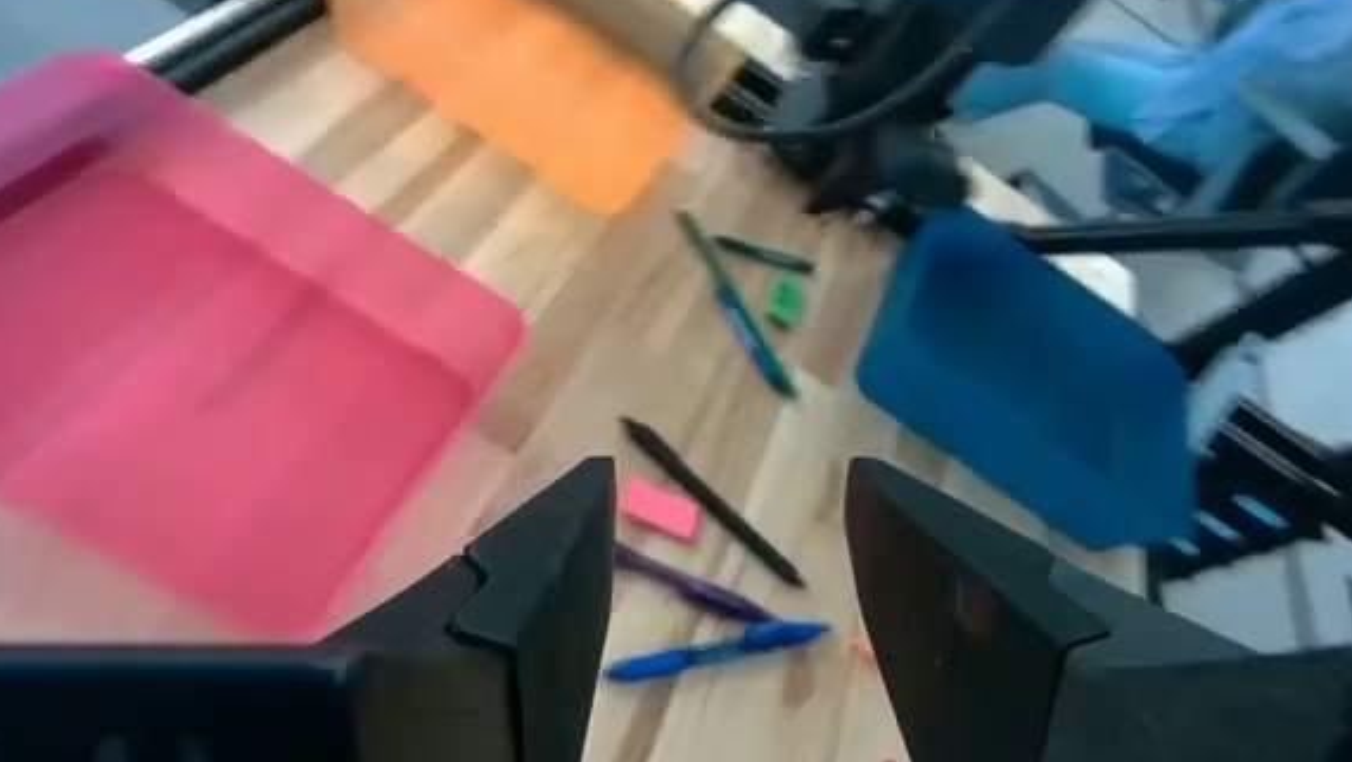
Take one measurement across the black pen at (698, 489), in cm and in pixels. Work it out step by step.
Physical size ≈ 14.3 cm
Opposite edges: (623, 417), (798, 585)
Size in the image = √((798 - 623)² + (585 - 417)²) = 243 px
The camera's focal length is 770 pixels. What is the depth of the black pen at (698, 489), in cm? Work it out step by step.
Distance = focal length × physical size / size in the image = 770 × 14.3 / 243 = 45.3 cm
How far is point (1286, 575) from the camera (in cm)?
213.0
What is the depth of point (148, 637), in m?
0.316
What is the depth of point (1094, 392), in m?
0.660
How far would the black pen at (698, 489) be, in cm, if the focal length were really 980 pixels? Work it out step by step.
Distance = focal length × physical size / size in the image = 980 × 14.3 / 243 = 57.7 cm
